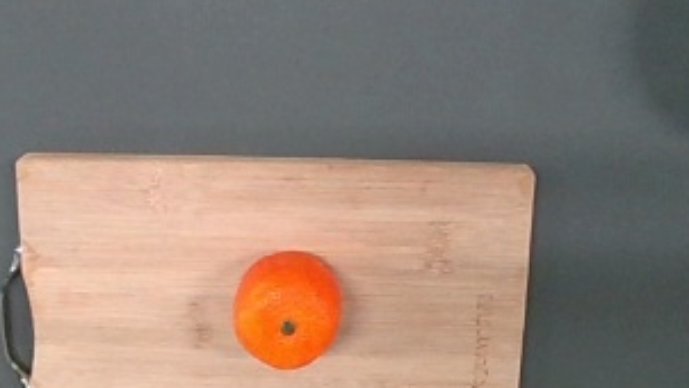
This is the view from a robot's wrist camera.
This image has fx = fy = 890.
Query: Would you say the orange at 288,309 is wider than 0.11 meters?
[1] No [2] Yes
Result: 1
